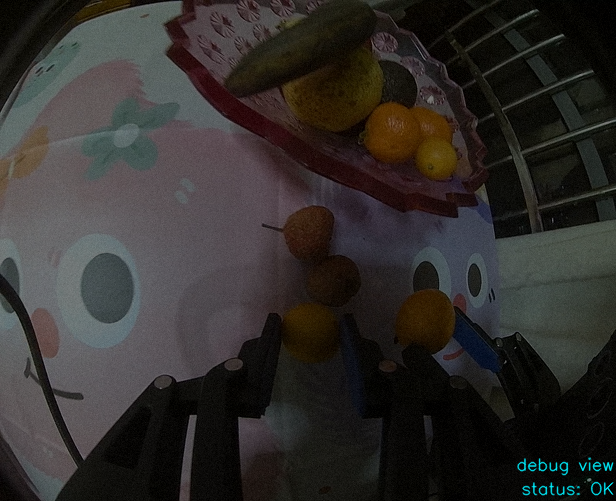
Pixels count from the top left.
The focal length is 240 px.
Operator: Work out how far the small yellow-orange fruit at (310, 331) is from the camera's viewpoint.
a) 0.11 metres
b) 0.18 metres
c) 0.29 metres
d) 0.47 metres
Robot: a) 0.11 metres
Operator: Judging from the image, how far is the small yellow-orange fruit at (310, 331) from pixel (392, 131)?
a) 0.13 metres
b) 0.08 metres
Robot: a) 0.13 metres
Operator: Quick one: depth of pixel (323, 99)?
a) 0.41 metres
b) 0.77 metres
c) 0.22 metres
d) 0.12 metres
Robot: d) 0.12 metres
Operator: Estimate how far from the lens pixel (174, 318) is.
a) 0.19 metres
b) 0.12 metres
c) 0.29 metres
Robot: b) 0.12 metres
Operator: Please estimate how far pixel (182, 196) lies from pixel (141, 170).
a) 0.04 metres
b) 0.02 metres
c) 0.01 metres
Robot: a) 0.04 metres
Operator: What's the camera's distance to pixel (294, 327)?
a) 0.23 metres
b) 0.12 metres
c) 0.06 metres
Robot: b) 0.12 metres
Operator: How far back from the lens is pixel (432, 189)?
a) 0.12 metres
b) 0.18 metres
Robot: a) 0.12 metres
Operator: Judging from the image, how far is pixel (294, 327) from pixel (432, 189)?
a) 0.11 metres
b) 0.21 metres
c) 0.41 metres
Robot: a) 0.11 metres
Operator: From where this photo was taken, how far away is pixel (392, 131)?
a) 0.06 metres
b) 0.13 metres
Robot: b) 0.13 metres
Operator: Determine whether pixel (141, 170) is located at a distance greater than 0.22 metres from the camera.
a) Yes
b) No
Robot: b) No
